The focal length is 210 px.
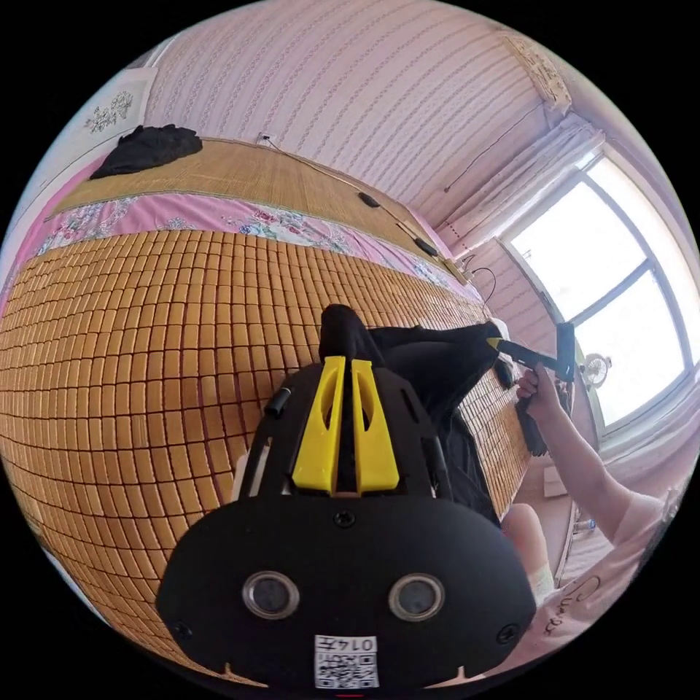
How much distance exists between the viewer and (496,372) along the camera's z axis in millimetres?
745

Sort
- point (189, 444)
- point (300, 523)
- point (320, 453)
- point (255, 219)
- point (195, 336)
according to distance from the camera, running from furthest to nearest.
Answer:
point (255, 219)
point (195, 336)
point (189, 444)
point (320, 453)
point (300, 523)

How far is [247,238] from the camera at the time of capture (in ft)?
1.20

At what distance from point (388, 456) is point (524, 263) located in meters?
2.02

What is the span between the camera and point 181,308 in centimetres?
23.9

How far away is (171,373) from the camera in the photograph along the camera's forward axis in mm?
200

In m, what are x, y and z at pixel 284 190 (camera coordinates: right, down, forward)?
(-0.231, -0.572, 0.546)

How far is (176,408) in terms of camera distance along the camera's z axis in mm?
187

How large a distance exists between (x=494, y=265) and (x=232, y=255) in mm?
1851

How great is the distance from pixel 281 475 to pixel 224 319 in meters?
0.29

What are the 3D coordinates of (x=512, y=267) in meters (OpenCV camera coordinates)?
(1.295, -0.721, 1.250)

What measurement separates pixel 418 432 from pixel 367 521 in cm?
4.1

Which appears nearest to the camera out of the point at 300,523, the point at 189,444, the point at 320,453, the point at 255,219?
the point at 300,523

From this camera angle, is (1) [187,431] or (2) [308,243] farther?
(2) [308,243]

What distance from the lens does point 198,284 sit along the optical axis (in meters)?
0.27

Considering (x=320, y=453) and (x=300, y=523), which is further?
(x=320, y=453)

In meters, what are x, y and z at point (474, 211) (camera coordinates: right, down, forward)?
(0.987, -1.171, 1.221)

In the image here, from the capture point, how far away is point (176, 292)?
0.24 m

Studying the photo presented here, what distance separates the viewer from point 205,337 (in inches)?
9.66

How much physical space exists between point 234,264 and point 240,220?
0.557 feet

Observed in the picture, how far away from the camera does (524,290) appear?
1221 millimetres

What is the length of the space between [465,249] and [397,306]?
1.35 metres

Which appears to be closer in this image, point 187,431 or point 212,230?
point 187,431
